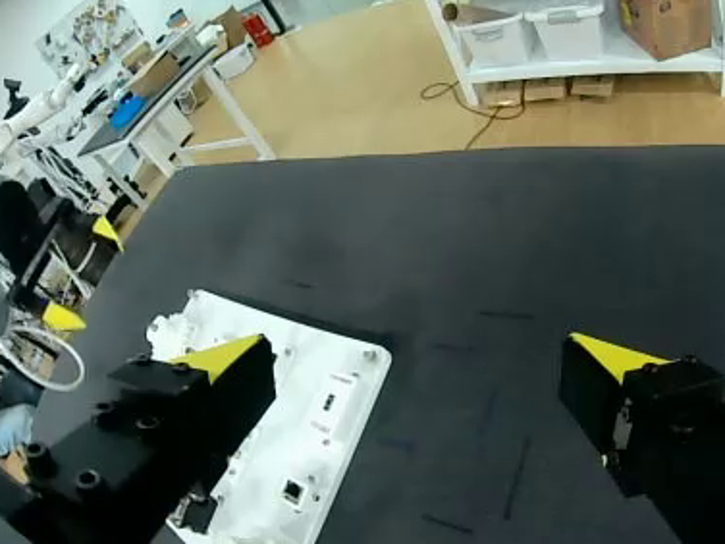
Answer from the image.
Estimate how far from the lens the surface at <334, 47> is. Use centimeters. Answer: around 266.6 cm
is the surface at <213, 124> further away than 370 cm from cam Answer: no
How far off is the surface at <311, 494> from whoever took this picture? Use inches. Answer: around 10.9 in
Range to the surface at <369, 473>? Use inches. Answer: around 10.7 in
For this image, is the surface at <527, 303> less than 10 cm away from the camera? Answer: no
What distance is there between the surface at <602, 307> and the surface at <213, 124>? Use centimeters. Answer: around 318.3 cm
